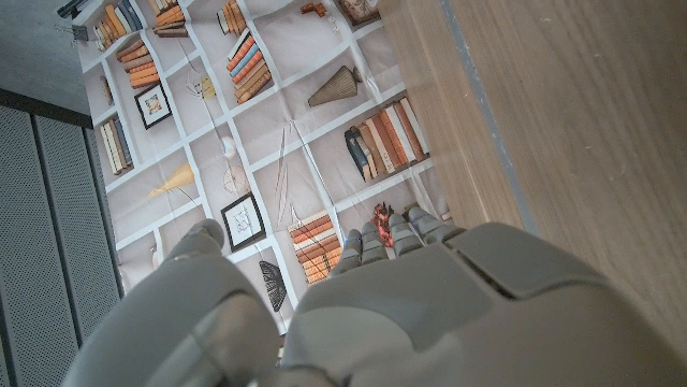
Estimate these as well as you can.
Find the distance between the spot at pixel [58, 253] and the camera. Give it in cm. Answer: That's 105.2cm.
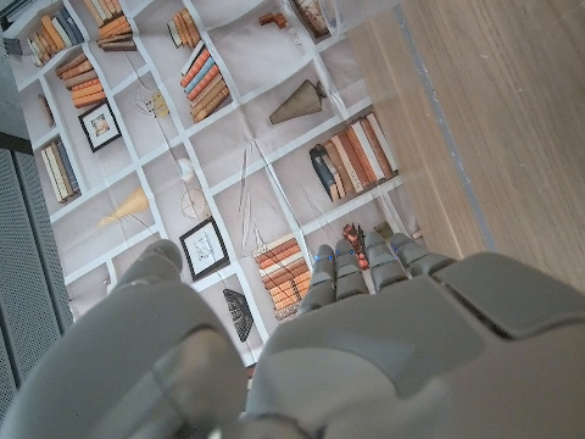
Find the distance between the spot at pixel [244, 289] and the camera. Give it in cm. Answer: That's 60.8cm.
